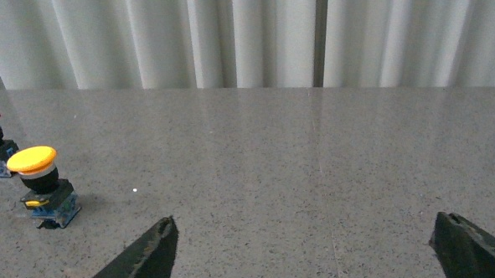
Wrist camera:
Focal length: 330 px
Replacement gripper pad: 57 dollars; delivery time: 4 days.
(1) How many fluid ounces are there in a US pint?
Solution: There are 16 US fluid ounces in a US pint.
(2) Sideways adjustment for the yellow button at (x=41, y=183)? Give it in centimetres.
Solution: left by 21.9 cm
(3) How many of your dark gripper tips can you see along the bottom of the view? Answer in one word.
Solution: Two
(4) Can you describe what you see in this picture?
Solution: A mostly empty grey speckled surface with a small black and dark blue object topped by a yellow-orange disc on the left, part of another dark object at the left edge, white pleated material behind, and dark gripper tips at the bottom.
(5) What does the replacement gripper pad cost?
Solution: 57 dollars
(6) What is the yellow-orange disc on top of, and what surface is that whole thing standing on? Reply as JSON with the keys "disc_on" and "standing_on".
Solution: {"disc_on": "a black and dark blue base", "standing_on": "a grey speckled surface"}
